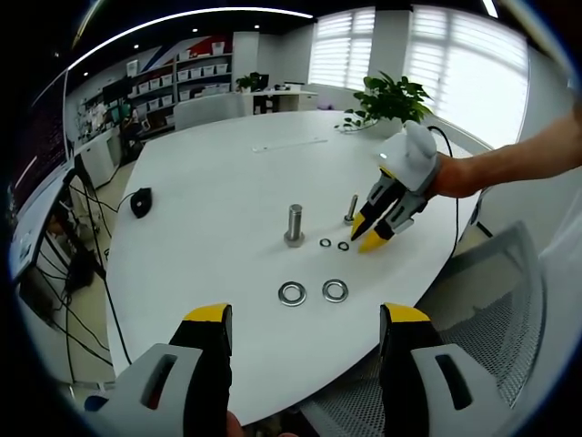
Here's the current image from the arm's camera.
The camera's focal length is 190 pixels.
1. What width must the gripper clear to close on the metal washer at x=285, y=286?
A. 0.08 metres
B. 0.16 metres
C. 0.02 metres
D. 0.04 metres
D
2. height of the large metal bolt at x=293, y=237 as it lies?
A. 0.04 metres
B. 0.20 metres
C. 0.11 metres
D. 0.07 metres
D
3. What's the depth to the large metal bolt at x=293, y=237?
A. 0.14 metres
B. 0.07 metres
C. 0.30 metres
C
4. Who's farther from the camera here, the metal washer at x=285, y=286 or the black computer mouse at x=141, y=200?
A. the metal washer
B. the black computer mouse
B
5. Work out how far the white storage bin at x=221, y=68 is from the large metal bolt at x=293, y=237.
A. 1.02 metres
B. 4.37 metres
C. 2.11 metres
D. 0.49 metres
B
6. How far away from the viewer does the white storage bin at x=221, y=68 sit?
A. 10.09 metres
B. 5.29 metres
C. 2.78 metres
C
